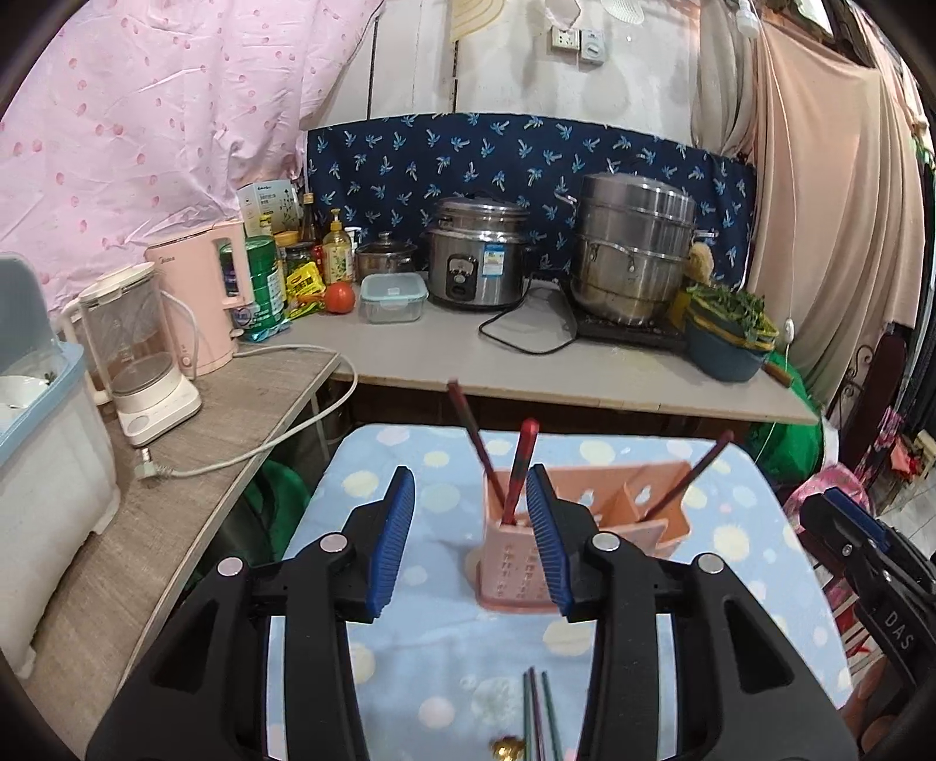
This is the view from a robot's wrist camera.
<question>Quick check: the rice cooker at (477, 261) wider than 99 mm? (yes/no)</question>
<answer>Yes</answer>
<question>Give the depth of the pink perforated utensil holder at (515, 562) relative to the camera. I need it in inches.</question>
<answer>The pink perforated utensil holder at (515, 562) sits 9.9 in from the camera.</answer>
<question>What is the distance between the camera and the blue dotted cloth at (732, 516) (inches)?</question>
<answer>The z-distance from the camera to the blue dotted cloth at (732, 516) is 14.9 in.</answer>
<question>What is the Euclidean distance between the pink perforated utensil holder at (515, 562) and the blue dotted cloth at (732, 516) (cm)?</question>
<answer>The distance from the pink perforated utensil holder at (515, 562) to the blue dotted cloth at (732, 516) is 36.0 cm.</answer>
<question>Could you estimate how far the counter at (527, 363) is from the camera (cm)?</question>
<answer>From the viewpoint of this photo, the counter at (527, 363) is 65.6 cm away.</answer>
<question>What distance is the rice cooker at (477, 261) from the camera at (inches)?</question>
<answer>In camera coordinates, the rice cooker at (477, 261) has a depth of 30.4 in.</answer>
